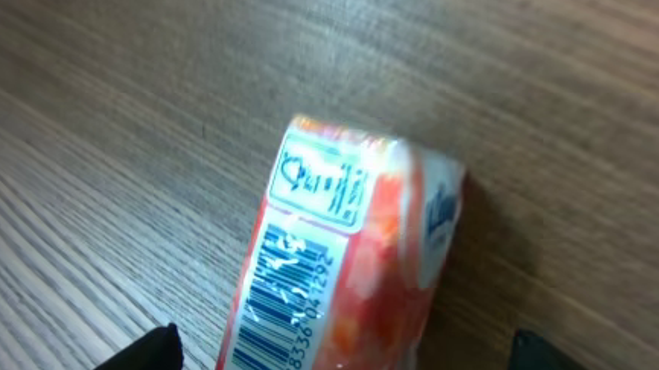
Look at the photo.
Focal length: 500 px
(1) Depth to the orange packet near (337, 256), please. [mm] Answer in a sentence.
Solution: It's about 77 mm away.
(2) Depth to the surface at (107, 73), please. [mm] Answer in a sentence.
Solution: It's about 168 mm away.
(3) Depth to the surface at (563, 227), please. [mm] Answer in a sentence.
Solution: It's about 112 mm away.
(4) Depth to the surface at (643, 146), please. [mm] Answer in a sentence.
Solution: It's about 106 mm away.
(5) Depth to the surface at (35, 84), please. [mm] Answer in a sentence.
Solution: It's about 182 mm away.
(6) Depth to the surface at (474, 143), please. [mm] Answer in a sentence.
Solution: It's about 120 mm away.
